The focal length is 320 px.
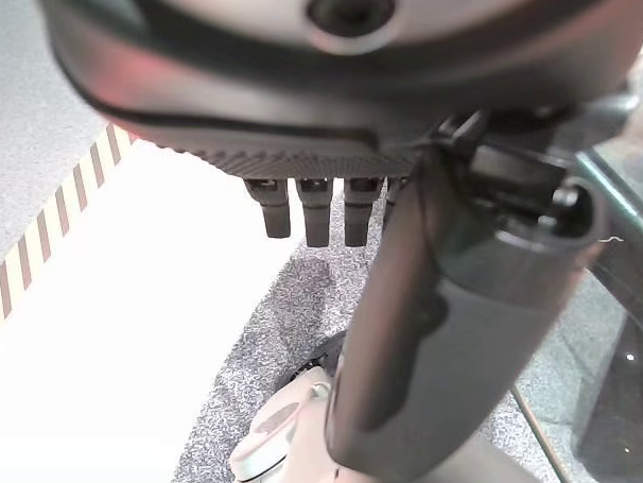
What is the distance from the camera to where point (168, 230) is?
0.623 metres

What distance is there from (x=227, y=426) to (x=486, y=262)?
1.909 feet

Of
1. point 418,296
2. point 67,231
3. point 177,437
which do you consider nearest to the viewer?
point 418,296

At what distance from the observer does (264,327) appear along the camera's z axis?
565mm

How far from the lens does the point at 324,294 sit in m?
0.583

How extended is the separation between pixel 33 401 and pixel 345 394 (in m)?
0.681

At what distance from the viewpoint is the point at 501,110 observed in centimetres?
4.9

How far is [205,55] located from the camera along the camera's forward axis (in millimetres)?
48

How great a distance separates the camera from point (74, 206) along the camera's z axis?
643 millimetres

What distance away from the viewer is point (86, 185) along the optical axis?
2.153 ft

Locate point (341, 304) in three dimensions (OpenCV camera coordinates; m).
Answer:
(0.036, 0.115, 0.579)

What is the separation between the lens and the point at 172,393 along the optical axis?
0.534 m

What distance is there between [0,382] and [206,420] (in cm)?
34.7

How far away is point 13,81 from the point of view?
0.729 meters

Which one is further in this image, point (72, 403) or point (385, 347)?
point (72, 403)

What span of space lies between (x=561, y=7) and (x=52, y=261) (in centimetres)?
77.2

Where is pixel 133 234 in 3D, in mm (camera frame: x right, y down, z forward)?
(-349, -12, 623)

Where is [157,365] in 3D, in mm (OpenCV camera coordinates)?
(-273, 209, 548)

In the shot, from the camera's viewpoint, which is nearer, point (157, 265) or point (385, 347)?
point (385, 347)

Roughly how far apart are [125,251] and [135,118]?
0.644 m

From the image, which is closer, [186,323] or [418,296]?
[418,296]

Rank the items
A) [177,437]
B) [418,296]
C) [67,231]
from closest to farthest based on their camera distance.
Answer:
[418,296] → [177,437] → [67,231]

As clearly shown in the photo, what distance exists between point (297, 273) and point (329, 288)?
65 millimetres
